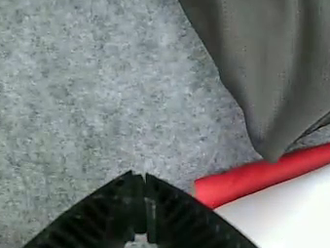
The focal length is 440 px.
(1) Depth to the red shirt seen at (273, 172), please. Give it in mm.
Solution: 198 mm.
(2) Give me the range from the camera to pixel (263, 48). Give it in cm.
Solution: 15.9 cm from the camera.
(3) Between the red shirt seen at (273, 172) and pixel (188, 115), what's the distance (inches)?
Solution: Around 1.8 in.
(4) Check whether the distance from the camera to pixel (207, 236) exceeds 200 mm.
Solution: nope
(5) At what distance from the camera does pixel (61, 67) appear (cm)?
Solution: Estimated at 19.0 cm.
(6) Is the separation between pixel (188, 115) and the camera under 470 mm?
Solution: yep
